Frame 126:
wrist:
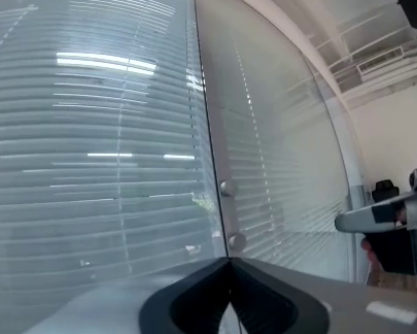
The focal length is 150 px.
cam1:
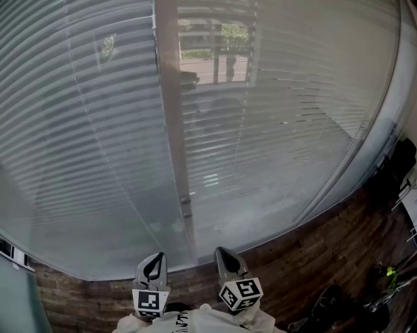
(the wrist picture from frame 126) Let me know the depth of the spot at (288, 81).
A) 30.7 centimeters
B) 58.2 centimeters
B

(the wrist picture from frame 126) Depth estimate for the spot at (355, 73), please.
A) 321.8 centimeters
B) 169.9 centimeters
B

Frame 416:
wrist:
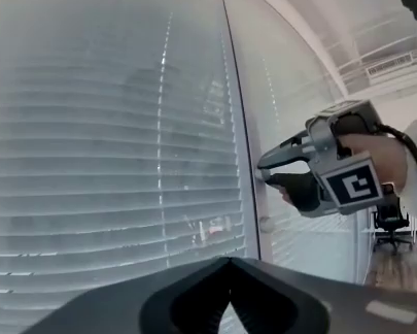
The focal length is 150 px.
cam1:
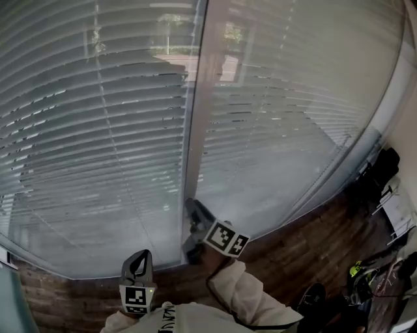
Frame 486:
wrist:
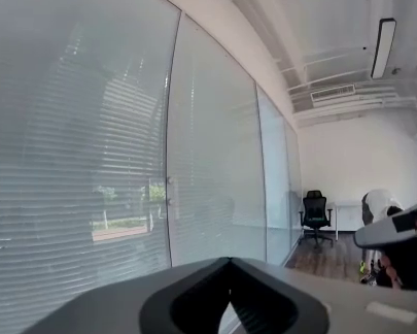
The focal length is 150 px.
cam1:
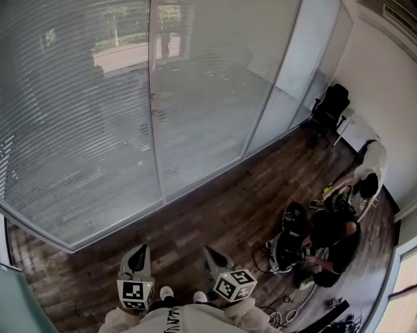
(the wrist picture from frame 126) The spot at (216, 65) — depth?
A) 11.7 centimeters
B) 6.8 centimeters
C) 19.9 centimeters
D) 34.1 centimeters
D

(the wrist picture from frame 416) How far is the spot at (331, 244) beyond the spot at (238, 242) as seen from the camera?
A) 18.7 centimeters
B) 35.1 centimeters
A

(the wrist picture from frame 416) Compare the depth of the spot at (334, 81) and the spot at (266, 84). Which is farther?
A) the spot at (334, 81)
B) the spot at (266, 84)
A

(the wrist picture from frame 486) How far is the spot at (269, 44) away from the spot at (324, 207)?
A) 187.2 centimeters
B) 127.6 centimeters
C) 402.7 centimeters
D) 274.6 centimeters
D

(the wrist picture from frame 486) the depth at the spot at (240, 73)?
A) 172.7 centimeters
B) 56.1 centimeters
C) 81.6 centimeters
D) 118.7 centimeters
D

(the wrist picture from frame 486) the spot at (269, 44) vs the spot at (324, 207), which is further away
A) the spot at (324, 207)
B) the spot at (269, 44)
A

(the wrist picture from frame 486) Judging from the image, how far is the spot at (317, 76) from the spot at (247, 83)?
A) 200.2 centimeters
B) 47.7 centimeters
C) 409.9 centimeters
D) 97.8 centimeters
A

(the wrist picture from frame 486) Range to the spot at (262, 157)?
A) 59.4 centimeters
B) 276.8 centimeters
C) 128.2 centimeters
C

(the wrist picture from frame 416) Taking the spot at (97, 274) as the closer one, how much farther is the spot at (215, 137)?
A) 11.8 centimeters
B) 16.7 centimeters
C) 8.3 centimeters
A

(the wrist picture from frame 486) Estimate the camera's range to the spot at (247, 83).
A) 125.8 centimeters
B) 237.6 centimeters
A

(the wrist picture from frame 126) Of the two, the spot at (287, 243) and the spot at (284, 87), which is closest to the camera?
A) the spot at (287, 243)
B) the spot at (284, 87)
A

